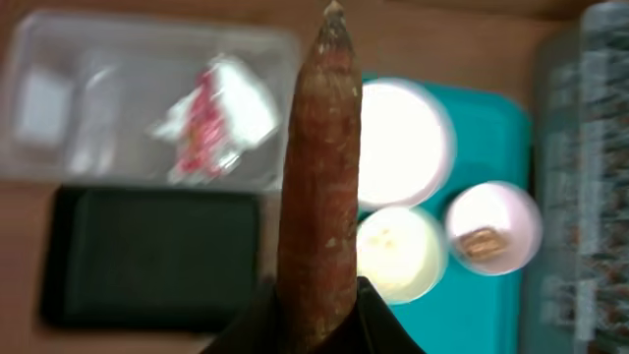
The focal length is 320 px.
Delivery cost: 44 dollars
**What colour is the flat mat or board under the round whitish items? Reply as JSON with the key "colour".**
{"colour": "teal"}

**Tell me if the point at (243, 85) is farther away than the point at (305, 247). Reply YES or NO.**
YES

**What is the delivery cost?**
44 dollars

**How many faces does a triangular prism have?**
Five faces

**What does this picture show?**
A long reddish-brown object with a pointed tip is held up close to the camera, above a blurry table with containers, a black tray and round whitish items on a teal surface.

